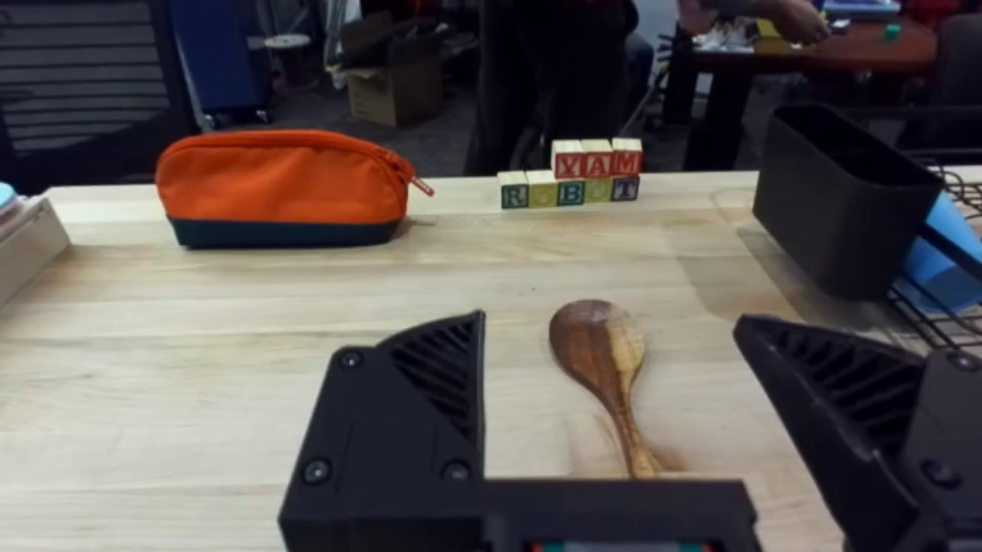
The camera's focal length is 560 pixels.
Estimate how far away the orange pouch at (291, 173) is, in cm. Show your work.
Actual size ≈ 10.6 cm
Edges: (291, 130), (292, 245)
Size in the image = √((292 - 291)² + (245 - 130)²) = 115 px
Depth = focal length · actual size / size in the image = 560 · 10.6 / 115 = 51.6 cm
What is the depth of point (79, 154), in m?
1.24
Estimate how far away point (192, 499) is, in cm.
32.6
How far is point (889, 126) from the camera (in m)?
2.57
